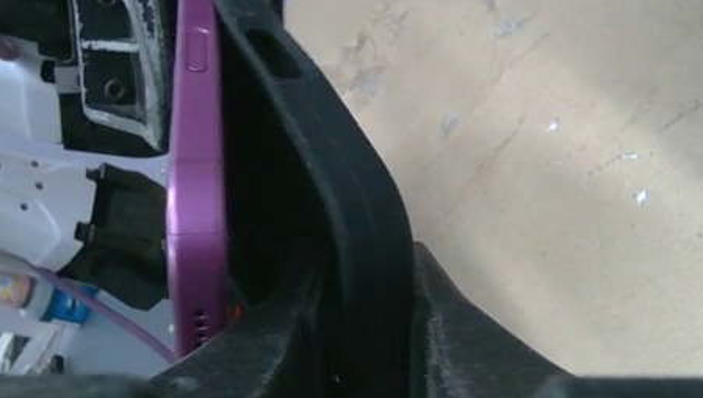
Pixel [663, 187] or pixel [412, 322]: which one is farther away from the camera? pixel [663, 187]
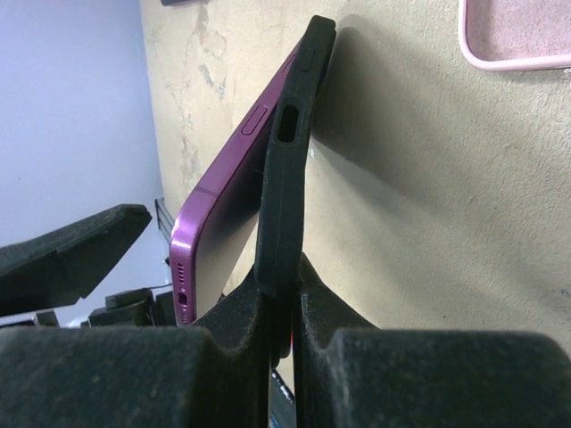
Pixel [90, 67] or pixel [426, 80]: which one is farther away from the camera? pixel [90, 67]
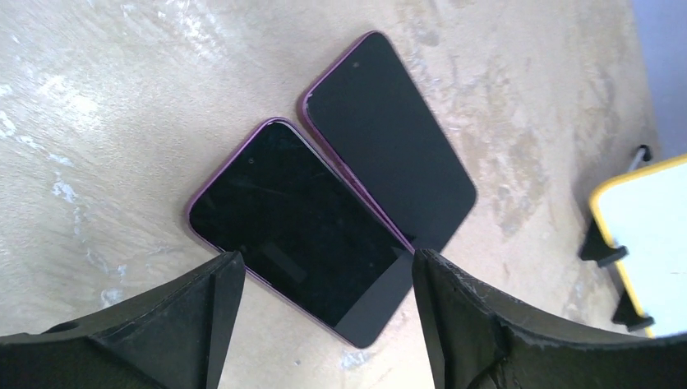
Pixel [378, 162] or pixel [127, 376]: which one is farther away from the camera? pixel [378, 162]
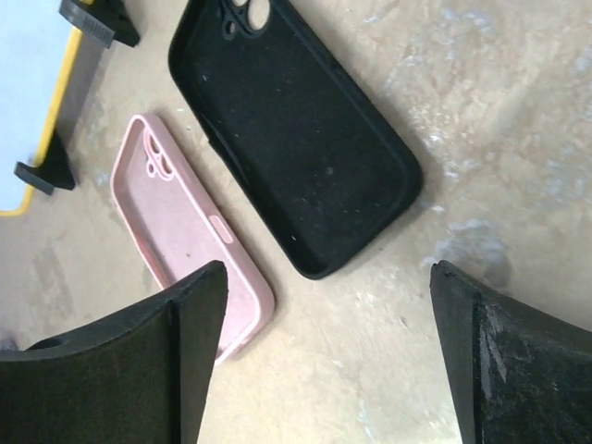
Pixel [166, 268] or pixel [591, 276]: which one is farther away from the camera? pixel [166, 268]
